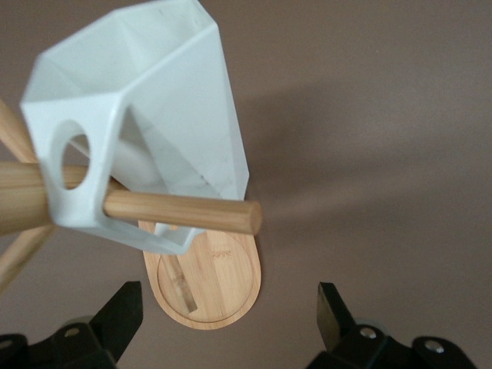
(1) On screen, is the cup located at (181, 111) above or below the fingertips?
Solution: above
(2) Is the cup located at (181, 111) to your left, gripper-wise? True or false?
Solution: true
